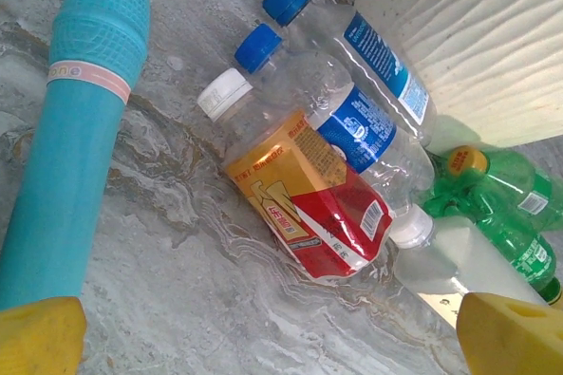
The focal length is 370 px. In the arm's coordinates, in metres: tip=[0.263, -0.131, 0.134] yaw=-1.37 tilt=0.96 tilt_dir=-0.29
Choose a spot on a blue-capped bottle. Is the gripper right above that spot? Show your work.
Blue-capped bottle: pixel (333, 28)
Where the gripper would land: (137, 315)
Gap right in the picture ≈ 0.092 m
Gap up in the picture ≈ 0.182 m
Picture right, in the arm's axes = (cos(yaw), sin(yaw)) = (cos(-1.37), sin(-1.37)) = (0.199, -0.980)
Picture up, in the arm's axes = (-sin(yaw), cos(yaw)) = (0.980, 0.199)
Move = gap right × picture right + gap up × picture up = 0.092 × (0.199, -0.980) + 0.182 × (0.980, 0.199) = (0.197, -0.054) m
Target = tip + move = (0.263, -0.131) + (0.197, -0.054) = (0.460, -0.185) m
Distance to move = √(0.197² + (-0.054)²) = 0.204 m
Lined up (within 0.02 m)? 0.204 ≥ 0.02, so no
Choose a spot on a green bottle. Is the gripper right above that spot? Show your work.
Green bottle: pixel (530, 190)
Where the gripper would land: (137, 315)
Gap right in the picture ≈ 0.316 m
Gap up in the picture ≈ 0.105 m
Picture right, in the arm's axes = (cos(yaw), sin(yaw)) = (cos(-1.37), sin(-1.37)) = (0.199, -0.980)
Picture up, in the arm's axes = (-sin(yaw), cos(yaw)) = (0.980, 0.199)
Move = gap right × picture right + gap up × picture up = 0.316 × (0.199, -0.980) + 0.105 × (0.980, 0.199) = (0.166, -0.289) m
Target = tip + move = (0.263, -0.131) + (0.166, -0.289) = (0.429, -0.420) m
Distance to move = √(0.166² + (-0.289)²) = 0.333 m
Lined up (within 0.02 m)? 0.333 ≥ 0.02, so no
